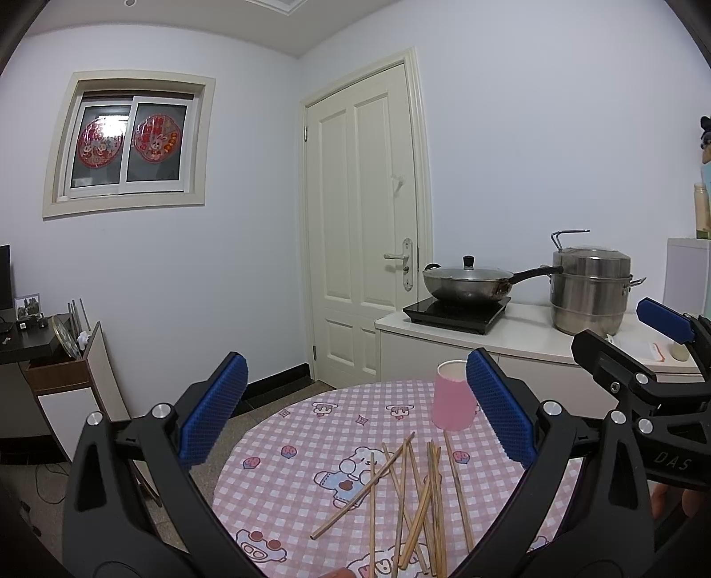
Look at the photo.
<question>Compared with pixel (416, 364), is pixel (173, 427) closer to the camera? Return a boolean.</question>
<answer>True</answer>
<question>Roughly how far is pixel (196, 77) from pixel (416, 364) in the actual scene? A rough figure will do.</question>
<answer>76 inches</answer>
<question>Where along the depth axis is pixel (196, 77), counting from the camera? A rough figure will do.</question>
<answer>45 inches</answer>
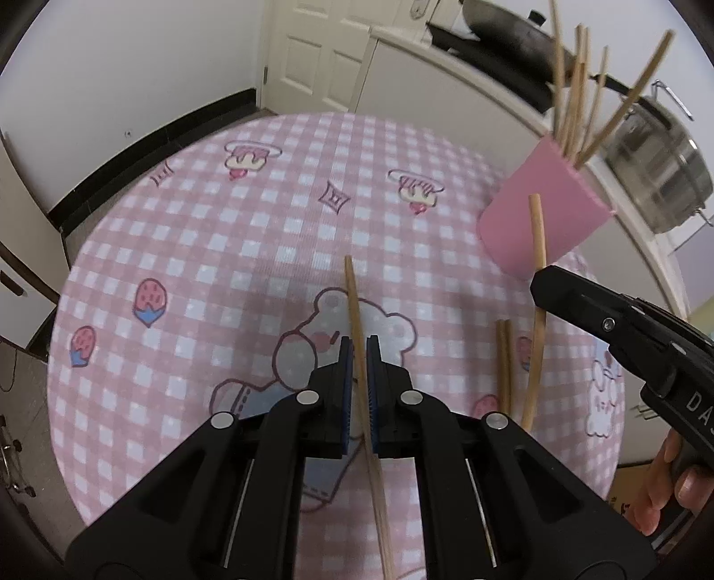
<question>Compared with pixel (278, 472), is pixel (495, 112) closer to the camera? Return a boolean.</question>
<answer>False</answer>
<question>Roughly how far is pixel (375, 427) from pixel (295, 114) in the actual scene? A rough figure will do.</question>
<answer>11 inches</answer>
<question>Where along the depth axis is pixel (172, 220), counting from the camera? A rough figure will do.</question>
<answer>6 inches</answer>
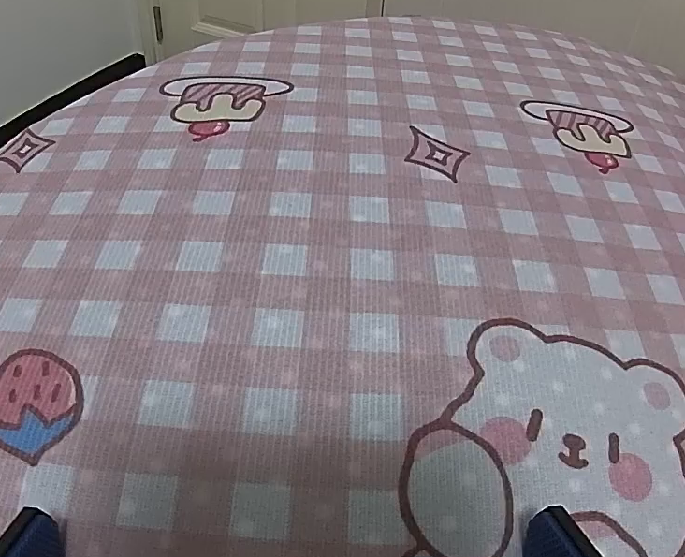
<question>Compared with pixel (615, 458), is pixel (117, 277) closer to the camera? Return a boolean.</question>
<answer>False</answer>
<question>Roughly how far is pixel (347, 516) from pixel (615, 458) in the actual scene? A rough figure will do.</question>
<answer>3 inches</answer>
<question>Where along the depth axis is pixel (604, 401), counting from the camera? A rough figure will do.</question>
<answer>5 inches</answer>
